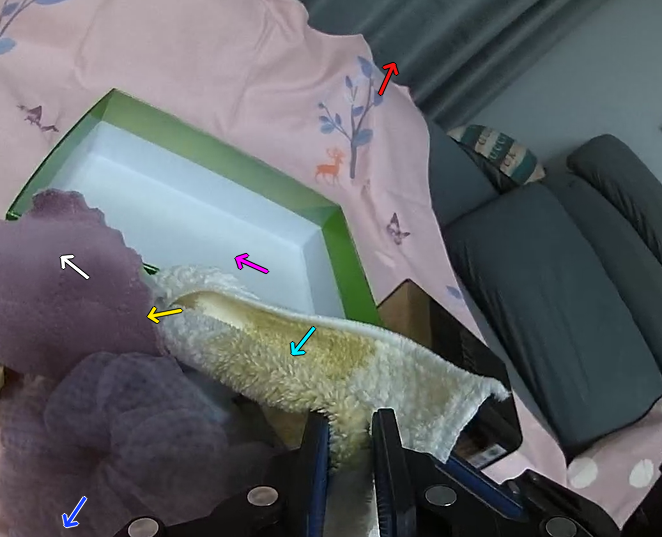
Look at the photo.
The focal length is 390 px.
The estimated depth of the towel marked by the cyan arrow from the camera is 14.5 cm.
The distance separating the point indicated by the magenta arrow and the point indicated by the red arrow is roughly 104.5 cm.
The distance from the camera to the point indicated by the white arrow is 14.2 cm.
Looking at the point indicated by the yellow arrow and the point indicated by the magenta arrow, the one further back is the point indicated by the magenta arrow.
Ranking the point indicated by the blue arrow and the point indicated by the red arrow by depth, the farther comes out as the point indicated by the red arrow.
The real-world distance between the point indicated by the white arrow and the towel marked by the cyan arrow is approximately 10.9 cm.
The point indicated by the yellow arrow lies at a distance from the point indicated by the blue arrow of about 9.7 cm.
